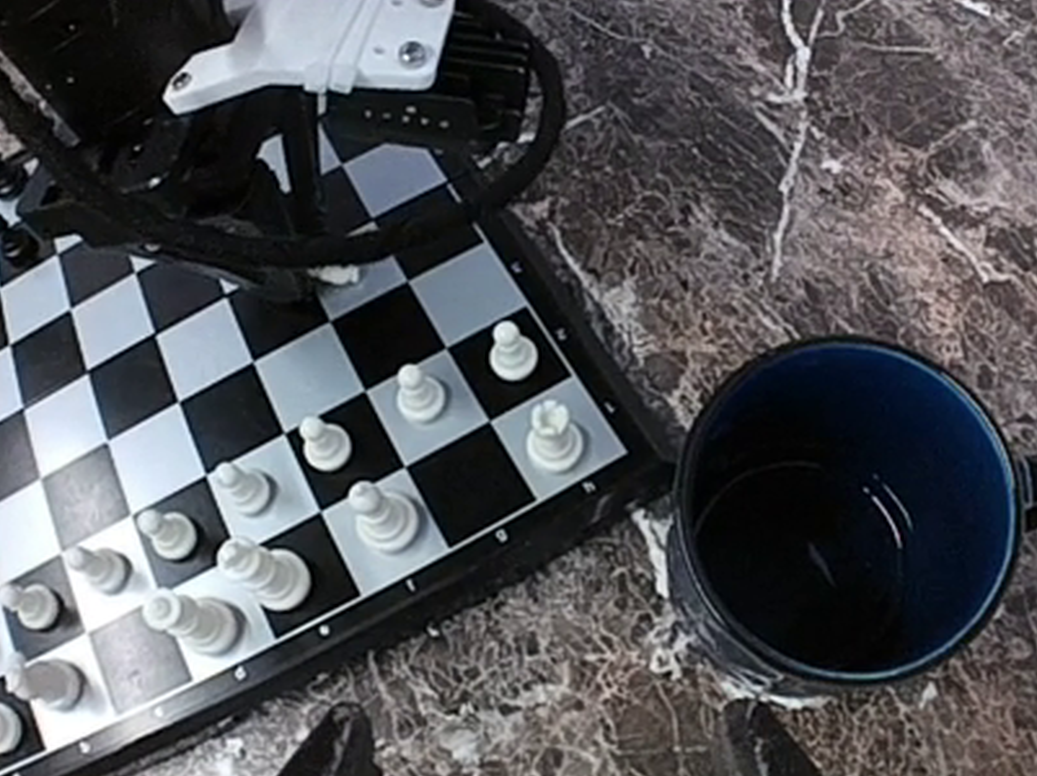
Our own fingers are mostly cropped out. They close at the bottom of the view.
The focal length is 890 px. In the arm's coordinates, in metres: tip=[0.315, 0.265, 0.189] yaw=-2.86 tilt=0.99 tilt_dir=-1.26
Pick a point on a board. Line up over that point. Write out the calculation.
Board: pixel (76, 394)
Where the gripper would land: (576, 763)
Gap right in the image ≈ -0.187 m
Gap up in the image ≈ 0.121 m
Image right, in the arm's axes = (cos(yaw), sin(yaw)) = (cos(-2.86), sin(-2.86)) = (-0.961, -0.278)
Image up, in the arm's axes = (-sin(yaw), cos(yaw)) = (0.278, -0.961)
Move = gap right × image right + gap up × image up = -0.187 × (-0.961, -0.278) + 0.121 × (0.278, -0.961) = (0.213, -0.064) m
Goal = tip + move = (0.315, 0.265) + (0.213, -0.064) = (0.528, 0.201) m
Distance to move = √(0.213² + (-0.064)²) = 0.222 m
Lined up to begin with (within 0.02 m)? 0.222 ≥ 0.02, so no
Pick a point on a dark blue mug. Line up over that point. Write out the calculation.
Dark blue mug: pixel (857, 500)
Where the gripper would land: (576, 763)
Gap right in the image ≈ 0.094 m
Gap up in the image ≈ 0.079 m
Image right, in the arm's axes = (cos(yaw), sin(yaw)) = (cos(-2.86), sin(-2.86)) = (-0.961, -0.278)
Image up, in the arm's axes = (-sin(yaw), cos(yaw)) = (0.278, -0.961)
Move = gap right × image right + gap up × image up = 0.094 × (-0.961, -0.278) + 0.079 × (0.278, -0.961) = (-0.068, -0.102) m
Goal = tip + move = (0.315, 0.265) + (-0.068, -0.102) = (0.247, 0.163) m
Distance to move = √((-0.068)² + (-0.102)²) = 0.123 m
Lined up to begin with (within 0.02 m)? 0.123 ≥ 0.02, so no
